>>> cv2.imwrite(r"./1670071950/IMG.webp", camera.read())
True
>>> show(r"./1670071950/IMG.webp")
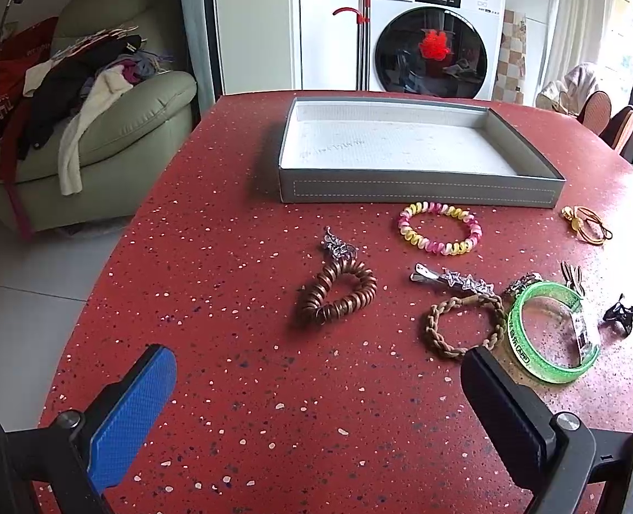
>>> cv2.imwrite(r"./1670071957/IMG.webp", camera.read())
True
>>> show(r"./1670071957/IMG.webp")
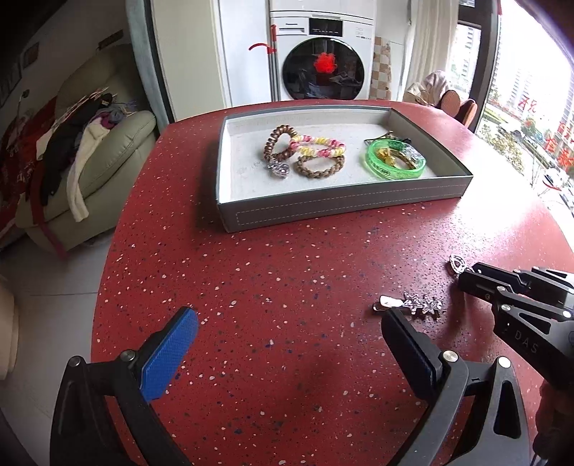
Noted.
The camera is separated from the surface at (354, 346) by 13.2 centimeters.
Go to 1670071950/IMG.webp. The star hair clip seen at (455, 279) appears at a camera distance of 22.2 centimeters.
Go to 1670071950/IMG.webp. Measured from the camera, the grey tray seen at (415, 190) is 29.0 centimeters away.
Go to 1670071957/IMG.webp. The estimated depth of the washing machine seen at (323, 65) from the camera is 94.1 centimeters.
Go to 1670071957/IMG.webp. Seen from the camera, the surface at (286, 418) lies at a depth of 10.6 centimeters.
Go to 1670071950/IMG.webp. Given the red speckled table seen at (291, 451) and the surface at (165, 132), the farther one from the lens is the surface at (165, 132).
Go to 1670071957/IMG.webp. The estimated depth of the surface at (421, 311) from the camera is 13.5 centimeters.
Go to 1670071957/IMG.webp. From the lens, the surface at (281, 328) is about 14.3 centimeters away.
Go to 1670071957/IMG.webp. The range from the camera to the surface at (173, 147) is 31.9 centimeters.
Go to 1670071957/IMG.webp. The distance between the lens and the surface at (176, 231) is 20.1 centimeters.
